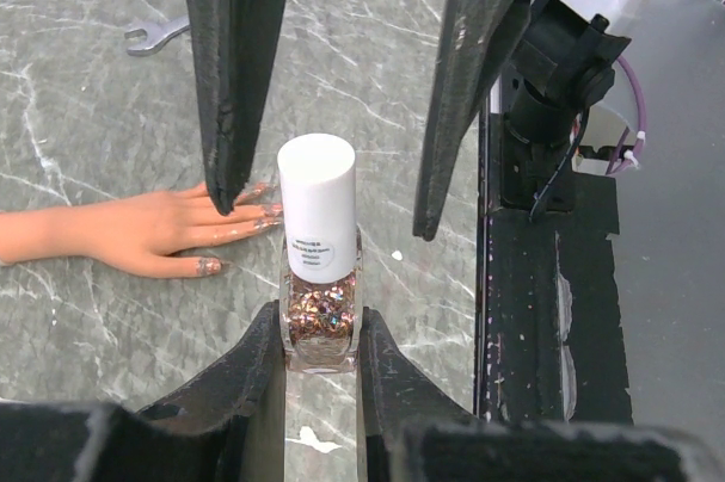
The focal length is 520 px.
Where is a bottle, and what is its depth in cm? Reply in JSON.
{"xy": [321, 248], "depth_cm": 11.3}
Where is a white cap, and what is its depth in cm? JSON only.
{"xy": [315, 154], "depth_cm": 10.4}
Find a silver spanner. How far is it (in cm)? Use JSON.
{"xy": [160, 34], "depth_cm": 59.8}
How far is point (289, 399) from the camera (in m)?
0.084
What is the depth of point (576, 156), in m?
0.521
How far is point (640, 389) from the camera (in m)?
0.419
